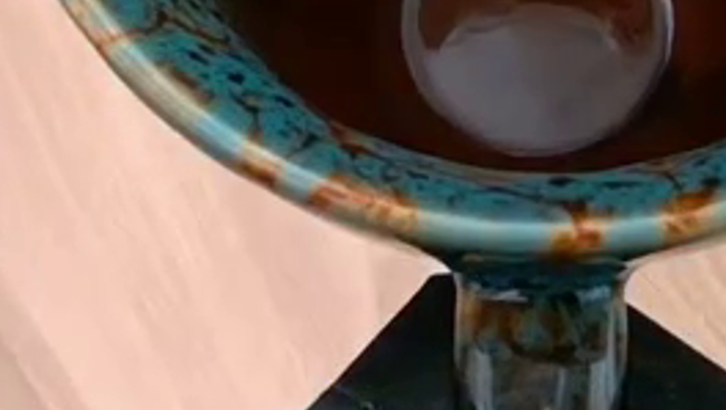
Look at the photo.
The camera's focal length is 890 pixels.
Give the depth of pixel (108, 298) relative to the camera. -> 0.248 m
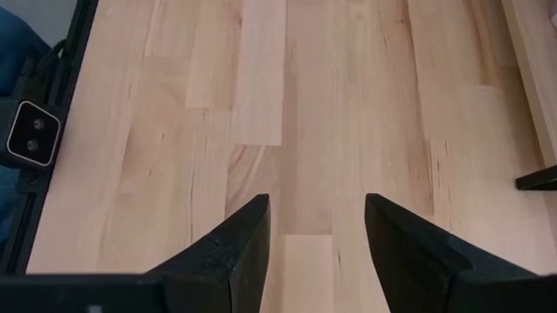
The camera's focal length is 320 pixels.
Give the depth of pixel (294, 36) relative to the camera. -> 0.336 m
